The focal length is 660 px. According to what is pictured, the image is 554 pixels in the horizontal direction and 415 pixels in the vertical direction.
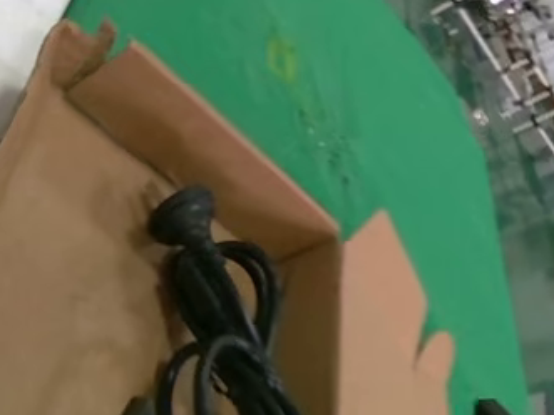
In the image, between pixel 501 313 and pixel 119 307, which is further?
pixel 501 313

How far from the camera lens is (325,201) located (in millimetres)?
515

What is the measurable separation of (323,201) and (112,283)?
233mm

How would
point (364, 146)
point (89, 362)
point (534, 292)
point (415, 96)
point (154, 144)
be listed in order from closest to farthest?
point (89, 362) → point (154, 144) → point (364, 146) → point (415, 96) → point (534, 292)

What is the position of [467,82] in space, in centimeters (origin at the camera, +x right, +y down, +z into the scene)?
(119.6, -78.5, 409.0)

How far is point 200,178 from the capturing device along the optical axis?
0.368m

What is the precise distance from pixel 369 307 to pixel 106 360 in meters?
0.178

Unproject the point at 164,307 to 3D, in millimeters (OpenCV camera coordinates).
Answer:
(-57, 50, 334)

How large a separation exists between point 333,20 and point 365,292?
0.347 m

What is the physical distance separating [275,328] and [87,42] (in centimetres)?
16.8

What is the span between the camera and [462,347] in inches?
24.16

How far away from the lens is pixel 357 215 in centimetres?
54.9

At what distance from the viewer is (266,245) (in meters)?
0.407

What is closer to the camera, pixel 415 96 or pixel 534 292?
pixel 415 96

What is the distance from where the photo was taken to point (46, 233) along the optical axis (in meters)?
0.293

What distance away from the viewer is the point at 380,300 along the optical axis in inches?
17.08

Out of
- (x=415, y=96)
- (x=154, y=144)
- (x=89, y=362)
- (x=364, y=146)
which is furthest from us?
(x=415, y=96)

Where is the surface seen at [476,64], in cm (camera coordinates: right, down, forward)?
(135.0, -97.3, 441.2)

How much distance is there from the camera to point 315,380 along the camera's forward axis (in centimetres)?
35.4

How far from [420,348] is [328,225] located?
202 millimetres

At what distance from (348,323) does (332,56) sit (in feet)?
1.068

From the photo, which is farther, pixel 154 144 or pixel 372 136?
pixel 372 136

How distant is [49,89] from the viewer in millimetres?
315
